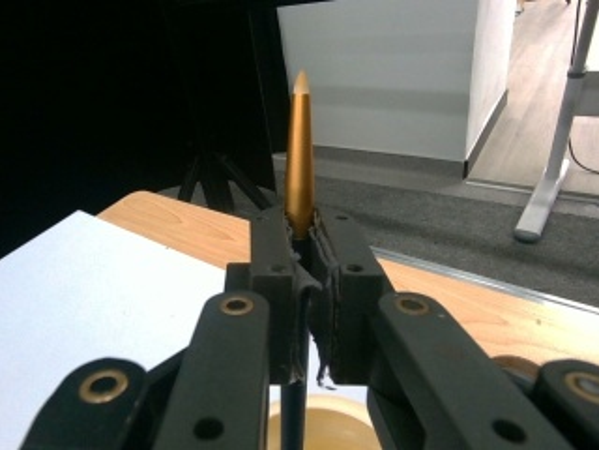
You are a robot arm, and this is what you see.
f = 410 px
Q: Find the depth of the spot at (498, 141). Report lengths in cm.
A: About 181.6 centimetres
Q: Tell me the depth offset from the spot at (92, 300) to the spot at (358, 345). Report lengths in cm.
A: About -30.9 centimetres
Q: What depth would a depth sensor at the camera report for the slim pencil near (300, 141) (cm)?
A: About 11.0 centimetres
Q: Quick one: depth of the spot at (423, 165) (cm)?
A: About 168.5 centimetres
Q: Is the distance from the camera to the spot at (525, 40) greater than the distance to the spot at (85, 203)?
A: Yep
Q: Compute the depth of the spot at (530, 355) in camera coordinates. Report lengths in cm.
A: About 31.1 centimetres
